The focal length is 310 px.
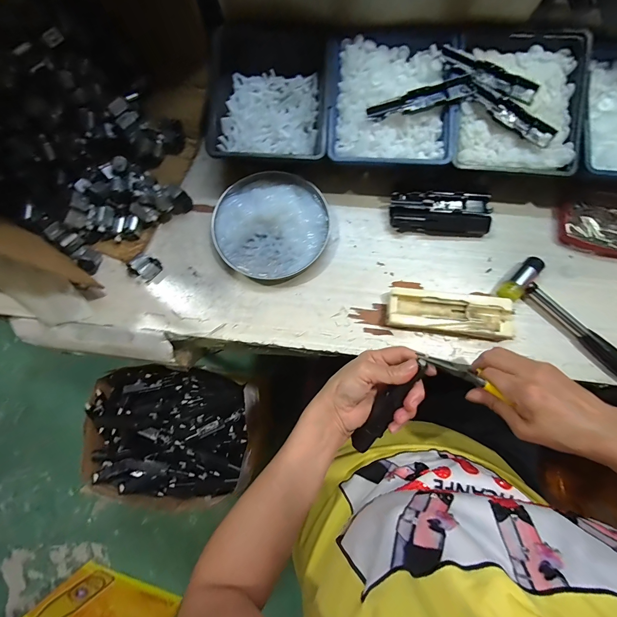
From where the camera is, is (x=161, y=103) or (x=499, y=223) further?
(x=161, y=103)

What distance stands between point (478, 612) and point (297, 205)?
0.38 meters

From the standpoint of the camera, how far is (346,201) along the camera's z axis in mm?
410

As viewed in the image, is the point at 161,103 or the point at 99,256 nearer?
the point at 99,256

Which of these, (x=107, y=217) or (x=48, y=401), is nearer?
(x=107, y=217)

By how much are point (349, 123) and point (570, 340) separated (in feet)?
1.20

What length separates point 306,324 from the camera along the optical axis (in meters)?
0.38

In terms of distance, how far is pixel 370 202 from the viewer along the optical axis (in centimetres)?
40.8

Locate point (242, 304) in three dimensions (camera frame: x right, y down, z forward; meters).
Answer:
(-0.082, -0.005, 0.383)

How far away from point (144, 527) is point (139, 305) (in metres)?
0.94

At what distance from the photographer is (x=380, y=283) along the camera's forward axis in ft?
1.26

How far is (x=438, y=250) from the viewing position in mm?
390

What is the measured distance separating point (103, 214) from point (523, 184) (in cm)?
52.1

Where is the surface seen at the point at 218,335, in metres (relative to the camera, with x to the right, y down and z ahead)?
(-0.109, 0.033, 0.375)

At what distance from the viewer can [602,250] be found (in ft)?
1.23

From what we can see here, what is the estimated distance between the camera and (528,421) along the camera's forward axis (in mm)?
263

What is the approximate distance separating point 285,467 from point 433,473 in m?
0.14

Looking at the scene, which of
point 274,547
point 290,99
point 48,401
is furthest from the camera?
point 48,401

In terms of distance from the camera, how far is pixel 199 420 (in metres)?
0.62

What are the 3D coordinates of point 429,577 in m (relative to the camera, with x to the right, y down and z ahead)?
(0.069, 0.153, 0.176)

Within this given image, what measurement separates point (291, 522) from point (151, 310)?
0.28m

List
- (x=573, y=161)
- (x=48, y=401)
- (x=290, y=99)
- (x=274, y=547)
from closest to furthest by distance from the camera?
(x=274, y=547) → (x=573, y=161) → (x=290, y=99) → (x=48, y=401)

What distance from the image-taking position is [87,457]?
60.1 centimetres
